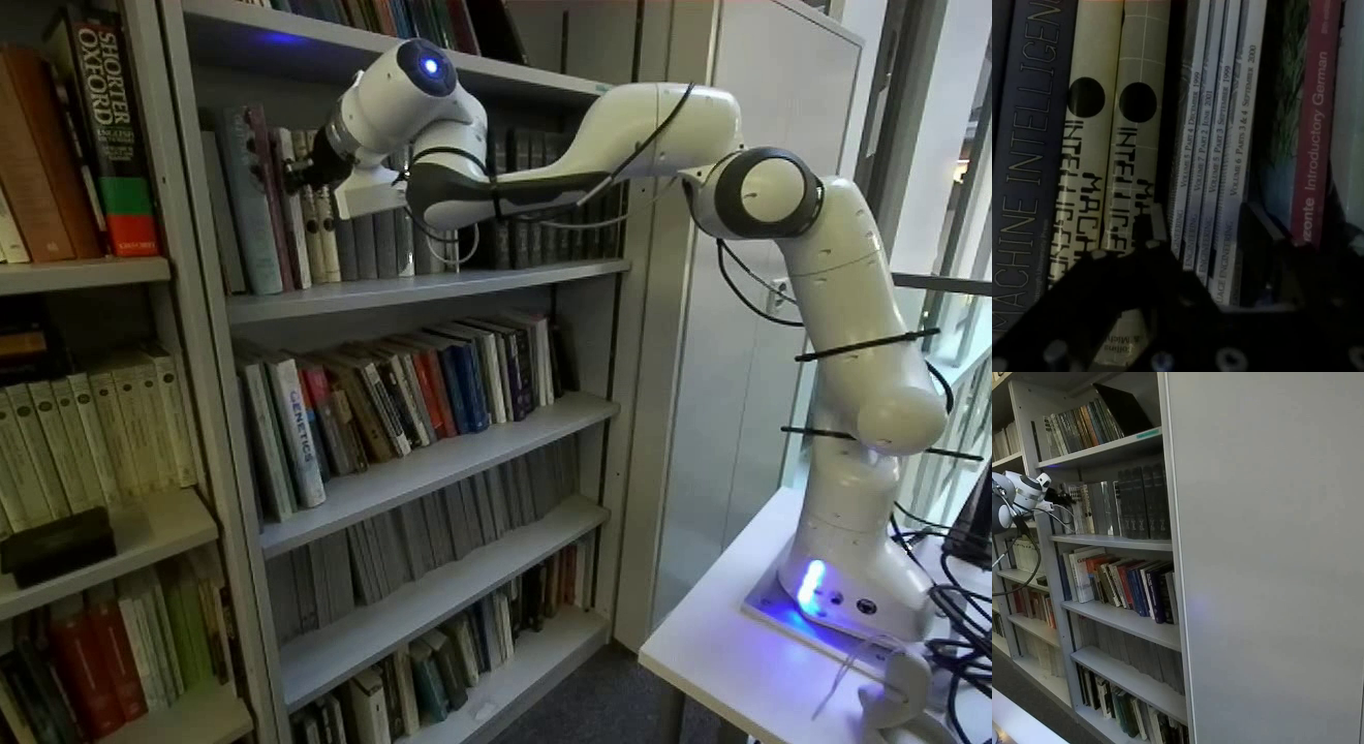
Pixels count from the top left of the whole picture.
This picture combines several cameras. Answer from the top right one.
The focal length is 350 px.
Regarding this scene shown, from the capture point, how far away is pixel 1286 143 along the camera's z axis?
18.1 centimetres

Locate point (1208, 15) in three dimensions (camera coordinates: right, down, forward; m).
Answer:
(0.015, -0.087, 0.182)

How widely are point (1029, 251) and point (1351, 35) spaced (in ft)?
0.655

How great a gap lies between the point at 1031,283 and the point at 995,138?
0.282 ft

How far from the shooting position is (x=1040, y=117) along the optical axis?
0.196 meters

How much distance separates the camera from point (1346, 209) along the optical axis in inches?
6.74

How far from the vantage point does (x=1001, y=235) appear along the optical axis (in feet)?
0.624

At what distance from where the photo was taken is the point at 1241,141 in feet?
0.594

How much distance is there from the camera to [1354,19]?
0.177 meters

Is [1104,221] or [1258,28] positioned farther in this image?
[1104,221]

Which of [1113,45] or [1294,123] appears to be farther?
[1113,45]

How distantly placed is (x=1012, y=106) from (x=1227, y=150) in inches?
4.81

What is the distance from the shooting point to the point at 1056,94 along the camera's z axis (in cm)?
19.8

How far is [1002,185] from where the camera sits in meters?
0.190

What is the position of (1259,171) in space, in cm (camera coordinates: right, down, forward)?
(4.4, -0.8, 19.9)

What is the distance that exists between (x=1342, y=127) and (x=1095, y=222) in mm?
137

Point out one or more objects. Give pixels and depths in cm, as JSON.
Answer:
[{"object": "red-spined book", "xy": [1317, 104], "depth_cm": 17.8}]

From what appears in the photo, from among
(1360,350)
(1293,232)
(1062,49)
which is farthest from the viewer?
(1062,49)
